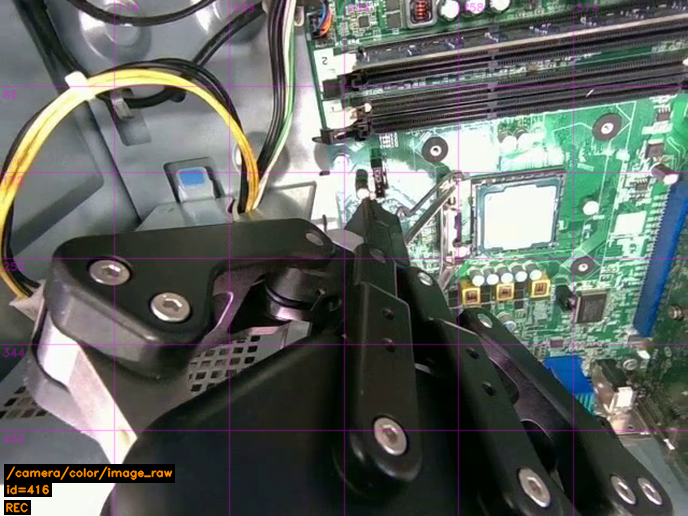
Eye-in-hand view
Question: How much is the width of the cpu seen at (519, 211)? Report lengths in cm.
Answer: 3.8 cm

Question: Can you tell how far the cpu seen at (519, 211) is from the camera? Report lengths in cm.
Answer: 20.4 cm

